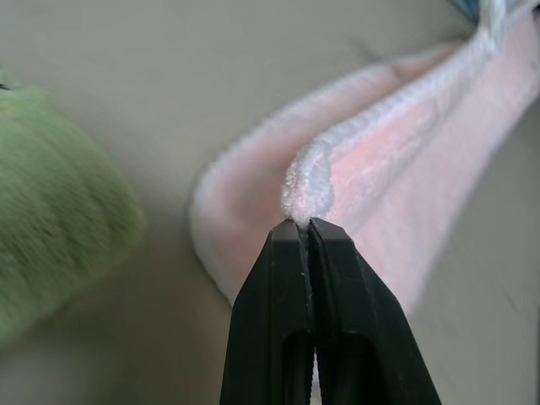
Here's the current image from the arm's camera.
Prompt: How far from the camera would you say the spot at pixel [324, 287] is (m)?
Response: 0.068

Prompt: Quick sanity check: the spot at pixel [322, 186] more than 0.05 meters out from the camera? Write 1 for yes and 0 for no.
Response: 1

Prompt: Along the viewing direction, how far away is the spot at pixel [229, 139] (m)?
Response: 0.189

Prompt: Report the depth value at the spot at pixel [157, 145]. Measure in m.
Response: 0.169

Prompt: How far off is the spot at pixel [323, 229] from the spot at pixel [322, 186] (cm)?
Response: 2.5

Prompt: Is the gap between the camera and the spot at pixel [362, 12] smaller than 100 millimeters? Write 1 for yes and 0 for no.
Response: 0

